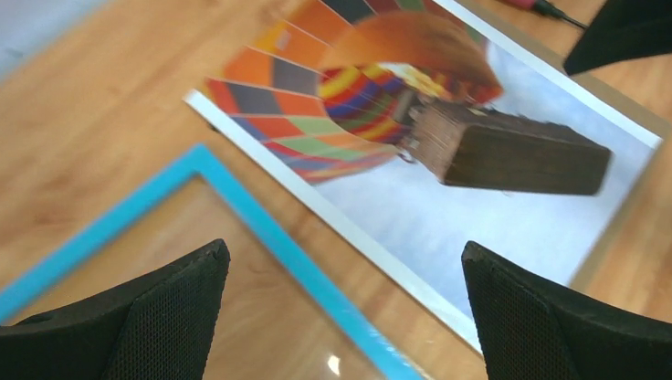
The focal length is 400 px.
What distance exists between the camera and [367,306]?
34.2 centimetres

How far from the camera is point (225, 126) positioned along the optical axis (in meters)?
0.397

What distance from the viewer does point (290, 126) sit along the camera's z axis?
0.399m

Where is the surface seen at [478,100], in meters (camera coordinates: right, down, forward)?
(0.152, -0.095, 0.416)

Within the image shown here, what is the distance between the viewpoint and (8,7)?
15.84 inches

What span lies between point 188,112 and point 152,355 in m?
0.346

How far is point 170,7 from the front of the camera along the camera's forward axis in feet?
1.468

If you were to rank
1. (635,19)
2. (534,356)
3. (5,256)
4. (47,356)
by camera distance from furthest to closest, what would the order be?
(5,256) > (635,19) > (534,356) > (47,356)

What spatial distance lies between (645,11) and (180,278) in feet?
0.821

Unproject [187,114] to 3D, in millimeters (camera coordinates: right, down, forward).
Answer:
(-149, -76, 401)

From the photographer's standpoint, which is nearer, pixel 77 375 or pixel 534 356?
pixel 77 375

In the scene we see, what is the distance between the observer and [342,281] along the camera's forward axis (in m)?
0.349

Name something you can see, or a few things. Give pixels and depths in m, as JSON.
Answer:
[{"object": "brown backing board", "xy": [623, 213], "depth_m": 0.379}]

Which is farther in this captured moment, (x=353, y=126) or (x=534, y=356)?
(x=353, y=126)

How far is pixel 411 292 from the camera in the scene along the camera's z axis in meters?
0.346

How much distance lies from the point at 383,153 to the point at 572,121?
20.8 centimetres

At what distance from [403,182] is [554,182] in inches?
6.00

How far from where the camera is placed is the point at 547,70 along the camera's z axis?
43.2cm
